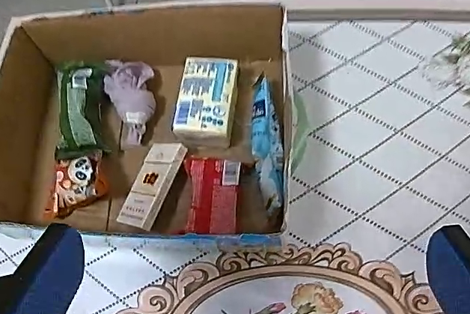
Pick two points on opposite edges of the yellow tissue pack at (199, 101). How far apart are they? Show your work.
True span ~ 6.8 cm
Opposite edges: (175, 98), (235, 107)
Span in pixels = sqrt((235 - 175)**2 + (107 - 98)**2) = 61 px
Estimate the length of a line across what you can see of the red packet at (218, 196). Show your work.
True span ~ 5.0 cm
Opposite edges: (190, 195), (238, 198)
Span in pixels = sqrt((238 - 190)**2 + (198 - 195)**2) = 48 px
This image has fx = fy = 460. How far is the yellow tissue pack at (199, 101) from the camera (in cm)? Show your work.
Depth = focal length * true span / span in pixels = 460 * 6.8 / 61 = 51.3 cm
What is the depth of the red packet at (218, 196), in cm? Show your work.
Depth = focal length * true span / span in pixels = 460 * 5.0 / 48 = 47.9 cm
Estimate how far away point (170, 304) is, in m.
0.458
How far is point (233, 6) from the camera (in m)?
0.499
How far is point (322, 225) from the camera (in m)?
0.486
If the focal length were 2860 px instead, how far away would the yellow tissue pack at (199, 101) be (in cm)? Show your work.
Depth = focal length * true span / span in pixels = 2860 * 6.8 / 61 = 318.8 cm
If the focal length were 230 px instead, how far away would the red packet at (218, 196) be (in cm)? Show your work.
Depth = focal length * true span / span in pixels = 230 * 5.0 / 48 = 24.0 cm
